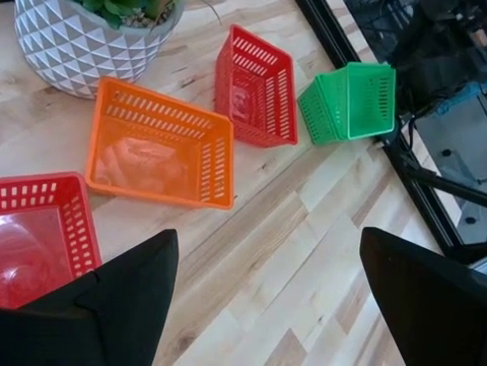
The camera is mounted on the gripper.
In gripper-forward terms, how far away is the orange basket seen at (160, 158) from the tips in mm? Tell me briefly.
Something like 285 mm.
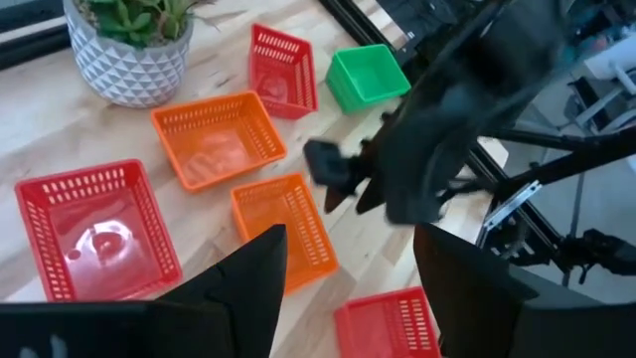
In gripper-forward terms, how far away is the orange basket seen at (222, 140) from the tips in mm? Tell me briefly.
Something like 396 mm.
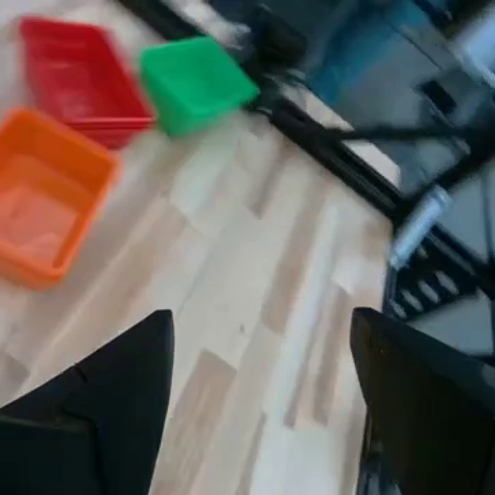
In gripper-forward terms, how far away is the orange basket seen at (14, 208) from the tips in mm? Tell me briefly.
Something like 341 mm.
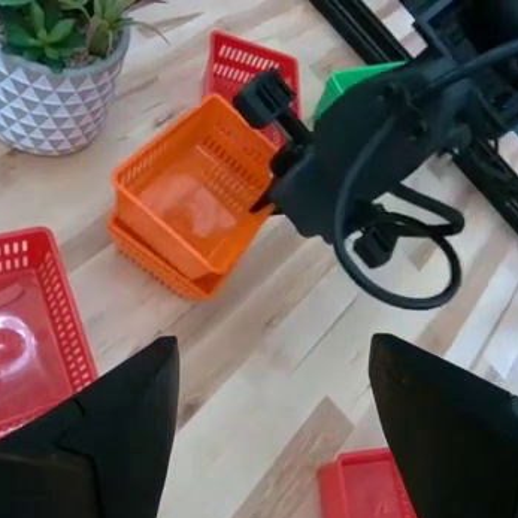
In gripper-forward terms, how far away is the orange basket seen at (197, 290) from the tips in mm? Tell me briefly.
Something like 319 mm.
